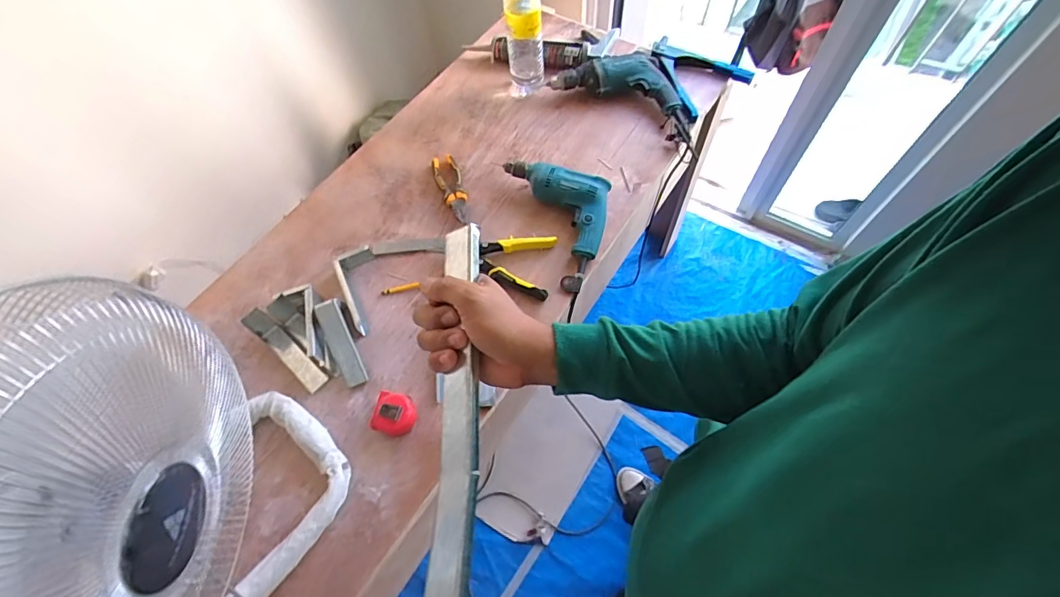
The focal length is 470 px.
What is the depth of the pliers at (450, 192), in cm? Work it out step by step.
Opposite edges: (441, 156), (463, 224)
True size across the view ≈ 14.7 cm
Apparent size = √((463 - 441)² + (224 - 156)²) = 71 px
Distance = focal length × true size / apparent size = 470 × 14.7 / 71 = 97.3 cm
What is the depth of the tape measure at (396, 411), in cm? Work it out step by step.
Opposite edges: (403, 393), (387, 435)
True size across the view ≈ 7.2 cm
Apparent size = √((403 - 387)² + (435 - 393)²) = 45 px
Distance = focal length × true size / apparent size = 470 × 7.2 / 45 = 75.2 cm
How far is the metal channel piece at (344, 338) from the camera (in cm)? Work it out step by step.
Opposite edges: (323, 301), (357, 386)
True size across the view ≈ 15.6 cm
Apparent size = √((357 - 323)² + (386 - 301)²) = 92 px
Distance = focal length × true size / apparent size = 470 × 15.6 / 92 = 79.7 cm
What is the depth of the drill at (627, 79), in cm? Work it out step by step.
Opposite edges: (548, 84), (688, 119)
True size across the view ≈ 32.2 cm
Apparent size = √((688 - 548)² + (119 - 84)²) = 144 px
Distance = focal length × true size / apparent size = 470 × 32.2 / 144 = 105.1 cm
